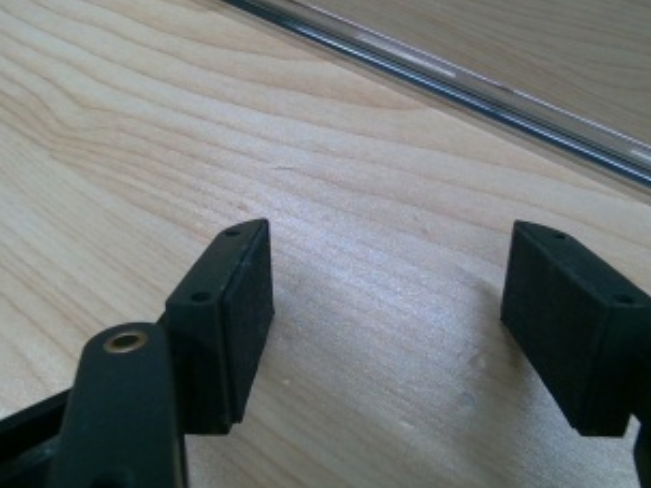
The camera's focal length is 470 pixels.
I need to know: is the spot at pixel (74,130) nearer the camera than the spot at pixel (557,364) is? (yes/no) no
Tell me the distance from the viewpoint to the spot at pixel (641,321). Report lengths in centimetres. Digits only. 6.4
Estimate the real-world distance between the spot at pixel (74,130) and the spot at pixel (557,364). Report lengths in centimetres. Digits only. 14.1
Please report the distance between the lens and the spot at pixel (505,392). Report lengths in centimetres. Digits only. 10.0
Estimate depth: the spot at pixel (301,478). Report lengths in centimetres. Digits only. 9.4
